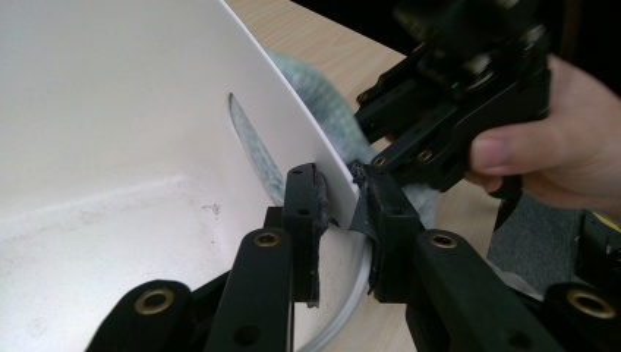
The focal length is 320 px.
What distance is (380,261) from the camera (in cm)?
8.1

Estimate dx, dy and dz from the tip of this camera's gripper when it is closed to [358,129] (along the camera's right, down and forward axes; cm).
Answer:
(1.7, -3.3, 6.3)

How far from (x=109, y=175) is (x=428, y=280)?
247 mm

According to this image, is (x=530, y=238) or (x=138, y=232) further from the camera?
(x=530, y=238)

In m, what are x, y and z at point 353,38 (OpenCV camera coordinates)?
(0.060, -0.192, 0.444)

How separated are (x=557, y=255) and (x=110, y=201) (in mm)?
1228

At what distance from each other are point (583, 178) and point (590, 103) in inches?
1.48

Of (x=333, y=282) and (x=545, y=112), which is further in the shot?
(x=545, y=112)

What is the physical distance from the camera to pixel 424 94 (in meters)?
0.178

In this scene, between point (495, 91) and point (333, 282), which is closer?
point (333, 282)

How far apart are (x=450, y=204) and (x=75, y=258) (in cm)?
29.3

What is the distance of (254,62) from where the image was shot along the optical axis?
0.146 meters

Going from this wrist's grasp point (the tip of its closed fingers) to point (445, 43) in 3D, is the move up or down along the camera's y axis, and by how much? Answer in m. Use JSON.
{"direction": "up", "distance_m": 0.064}

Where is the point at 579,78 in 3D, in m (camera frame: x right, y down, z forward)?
(0.136, -0.050, 0.160)

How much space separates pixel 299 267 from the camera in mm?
80

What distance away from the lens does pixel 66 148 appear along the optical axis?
21.7cm

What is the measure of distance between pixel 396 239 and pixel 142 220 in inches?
8.26

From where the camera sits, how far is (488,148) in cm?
14.1

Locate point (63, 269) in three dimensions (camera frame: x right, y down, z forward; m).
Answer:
(-0.158, 0.059, 0.201)

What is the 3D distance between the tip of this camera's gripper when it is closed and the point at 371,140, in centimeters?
9.1

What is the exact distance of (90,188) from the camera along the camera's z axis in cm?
23.4

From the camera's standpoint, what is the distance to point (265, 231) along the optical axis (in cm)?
7.5

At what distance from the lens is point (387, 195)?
0.088 meters

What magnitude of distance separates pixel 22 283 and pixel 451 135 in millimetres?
258

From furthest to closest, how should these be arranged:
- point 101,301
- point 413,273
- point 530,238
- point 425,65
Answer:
point 530,238
point 101,301
point 425,65
point 413,273

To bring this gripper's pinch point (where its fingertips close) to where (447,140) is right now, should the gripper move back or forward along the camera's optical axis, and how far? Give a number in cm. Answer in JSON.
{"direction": "forward", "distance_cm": 3.0}

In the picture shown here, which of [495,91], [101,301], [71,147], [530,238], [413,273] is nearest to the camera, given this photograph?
[413,273]
